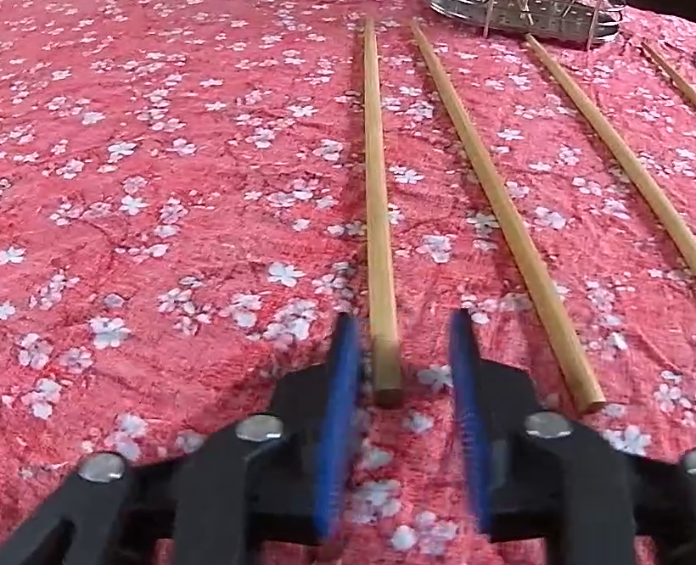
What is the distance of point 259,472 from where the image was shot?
76mm

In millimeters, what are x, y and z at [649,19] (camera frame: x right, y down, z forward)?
(275, -234, 377)

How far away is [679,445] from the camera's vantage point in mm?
112

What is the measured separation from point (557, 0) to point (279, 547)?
33.5cm

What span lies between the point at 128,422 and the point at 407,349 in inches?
2.85

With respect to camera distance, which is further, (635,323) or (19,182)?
(19,182)

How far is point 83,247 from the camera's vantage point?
0.500 feet

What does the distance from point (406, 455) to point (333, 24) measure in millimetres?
266

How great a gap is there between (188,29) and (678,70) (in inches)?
13.05

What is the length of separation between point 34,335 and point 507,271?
14.1cm

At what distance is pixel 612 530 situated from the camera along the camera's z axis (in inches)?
2.22

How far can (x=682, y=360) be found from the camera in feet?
0.430

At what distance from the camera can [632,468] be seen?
0.236 feet

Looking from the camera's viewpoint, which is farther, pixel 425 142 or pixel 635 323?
pixel 425 142

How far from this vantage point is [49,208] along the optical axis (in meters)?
0.164

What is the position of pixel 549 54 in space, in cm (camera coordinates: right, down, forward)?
(11.7, -13.1, 26.7)

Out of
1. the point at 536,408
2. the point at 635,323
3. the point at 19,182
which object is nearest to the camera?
the point at 536,408

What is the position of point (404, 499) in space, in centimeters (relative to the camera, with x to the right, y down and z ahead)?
(1.1, 4.7, 10.7)

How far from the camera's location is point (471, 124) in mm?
204

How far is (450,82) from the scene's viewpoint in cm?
23.1

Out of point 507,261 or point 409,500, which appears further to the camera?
point 507,261

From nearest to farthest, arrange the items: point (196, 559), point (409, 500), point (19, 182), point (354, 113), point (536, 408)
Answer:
point (196, 559)
point (536, 408)
point (409, 500)
point (19, 182)
point (354, 113)

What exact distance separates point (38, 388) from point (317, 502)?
0.287 ft
